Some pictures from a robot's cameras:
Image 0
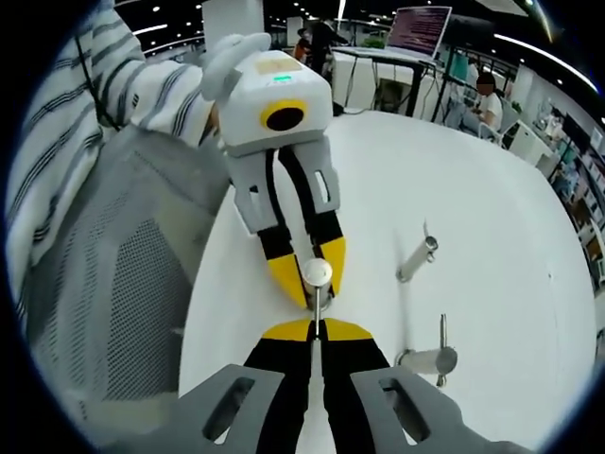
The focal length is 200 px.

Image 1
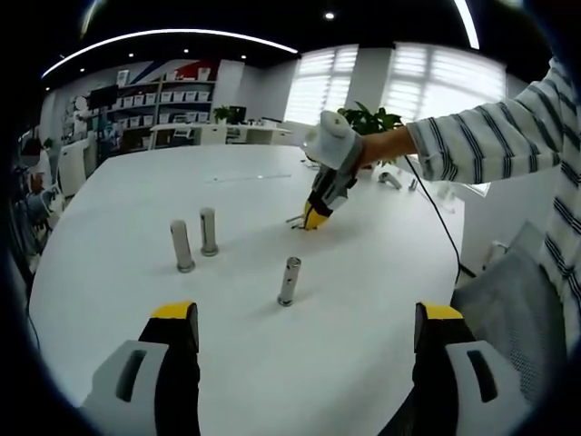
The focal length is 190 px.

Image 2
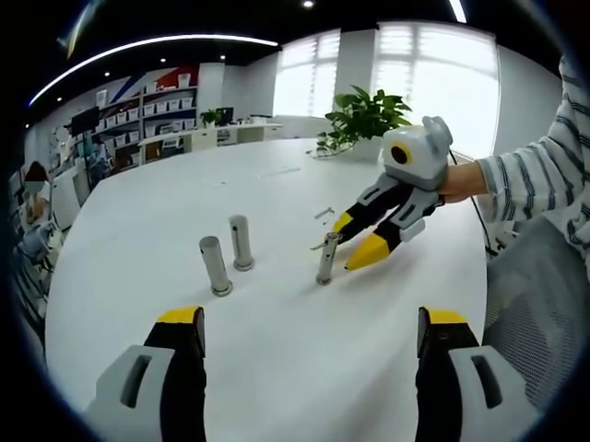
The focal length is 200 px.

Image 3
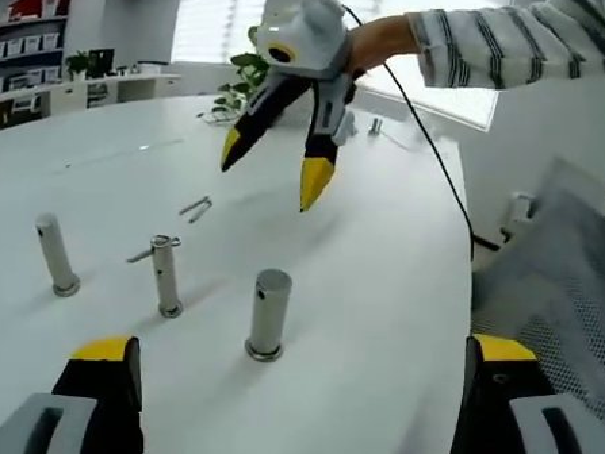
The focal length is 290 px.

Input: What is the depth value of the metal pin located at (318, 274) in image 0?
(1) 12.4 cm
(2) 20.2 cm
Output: 1
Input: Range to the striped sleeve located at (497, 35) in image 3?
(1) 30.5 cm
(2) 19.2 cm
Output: 2
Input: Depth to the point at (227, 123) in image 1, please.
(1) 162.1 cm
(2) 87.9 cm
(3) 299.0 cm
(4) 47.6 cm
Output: 3
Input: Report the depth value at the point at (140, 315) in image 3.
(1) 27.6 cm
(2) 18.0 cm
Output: 2
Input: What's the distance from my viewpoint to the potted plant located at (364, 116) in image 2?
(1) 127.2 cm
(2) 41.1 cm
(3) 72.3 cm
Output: 3
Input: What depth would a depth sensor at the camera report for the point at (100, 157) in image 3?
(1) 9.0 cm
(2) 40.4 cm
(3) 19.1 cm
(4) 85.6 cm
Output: 2
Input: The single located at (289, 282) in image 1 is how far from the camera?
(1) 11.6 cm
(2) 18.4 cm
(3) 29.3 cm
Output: 2
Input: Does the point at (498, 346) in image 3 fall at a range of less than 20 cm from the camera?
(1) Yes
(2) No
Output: 1
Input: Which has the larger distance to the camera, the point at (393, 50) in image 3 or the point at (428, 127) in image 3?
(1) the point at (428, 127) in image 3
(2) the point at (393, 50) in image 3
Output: 1
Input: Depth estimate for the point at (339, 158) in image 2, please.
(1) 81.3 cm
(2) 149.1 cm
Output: 1
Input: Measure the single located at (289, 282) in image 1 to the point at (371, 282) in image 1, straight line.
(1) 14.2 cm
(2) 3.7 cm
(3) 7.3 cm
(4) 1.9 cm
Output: 1
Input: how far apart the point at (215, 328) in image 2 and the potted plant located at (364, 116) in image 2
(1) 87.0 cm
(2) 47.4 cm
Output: 1
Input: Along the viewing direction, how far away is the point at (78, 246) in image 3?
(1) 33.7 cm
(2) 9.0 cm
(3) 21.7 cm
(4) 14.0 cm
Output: 3
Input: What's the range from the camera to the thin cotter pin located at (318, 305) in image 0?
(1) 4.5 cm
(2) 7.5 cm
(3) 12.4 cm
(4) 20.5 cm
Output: 3
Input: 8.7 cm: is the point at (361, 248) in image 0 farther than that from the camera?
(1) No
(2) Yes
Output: 2
